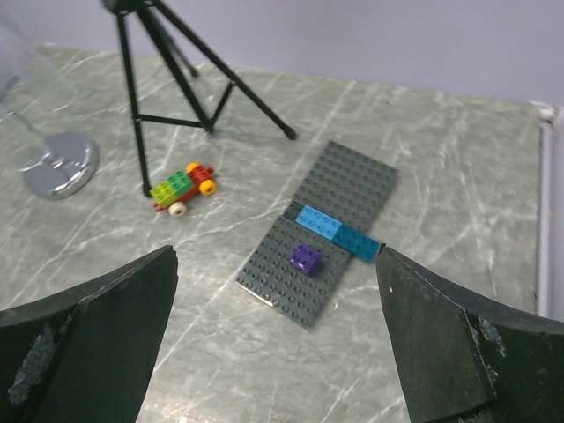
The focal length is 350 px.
Measured against the claw, the grey baseplate located at (296, 295) lies right.
The along-axis distance from the fingertips to the grey baseplate located at (296, 295) works out to 0.143 metres.
The separation between the fingertips and the purple brick measures 0.335 metres.
